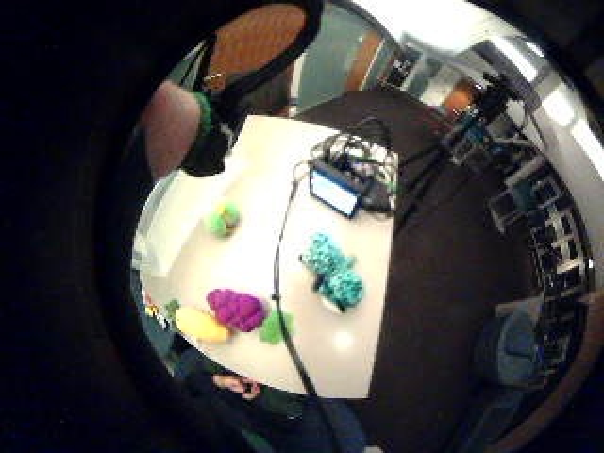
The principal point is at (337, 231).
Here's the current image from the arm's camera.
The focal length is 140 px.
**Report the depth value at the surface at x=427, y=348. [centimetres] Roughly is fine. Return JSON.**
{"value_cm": 107}

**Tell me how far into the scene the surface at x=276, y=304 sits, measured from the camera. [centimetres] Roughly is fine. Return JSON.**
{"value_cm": 26}

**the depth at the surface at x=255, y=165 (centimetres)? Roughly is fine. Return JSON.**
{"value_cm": 37}

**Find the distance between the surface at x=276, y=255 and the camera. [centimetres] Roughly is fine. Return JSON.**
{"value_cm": 29}

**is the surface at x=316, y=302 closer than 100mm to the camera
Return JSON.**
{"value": false}

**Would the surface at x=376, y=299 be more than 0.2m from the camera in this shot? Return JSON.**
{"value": true}

